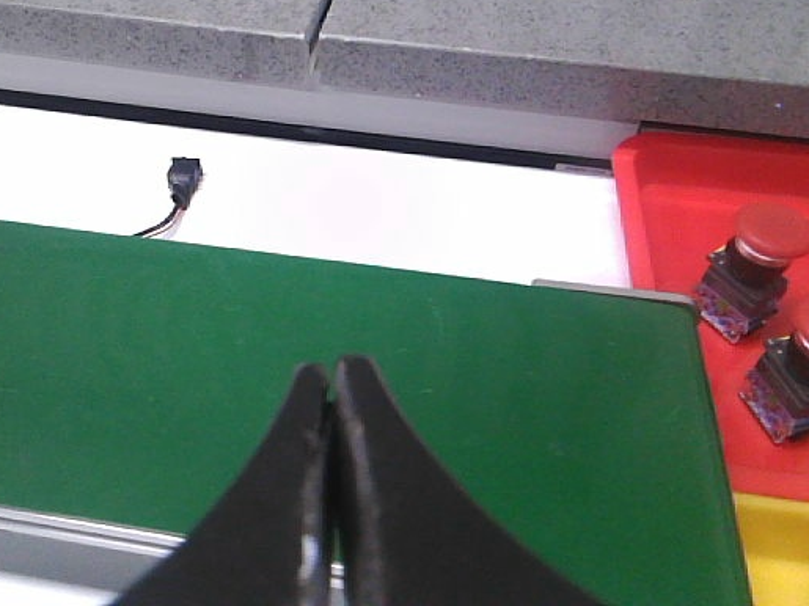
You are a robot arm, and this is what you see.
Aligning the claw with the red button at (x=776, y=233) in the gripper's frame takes 222 mm right and 78 mm down.
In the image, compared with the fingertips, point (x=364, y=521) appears lower.
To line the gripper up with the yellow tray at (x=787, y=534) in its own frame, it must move 185 mm down.
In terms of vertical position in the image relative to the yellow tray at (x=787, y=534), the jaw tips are further up.
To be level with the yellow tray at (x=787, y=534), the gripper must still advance 177 mm.
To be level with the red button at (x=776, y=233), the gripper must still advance 269 mm.
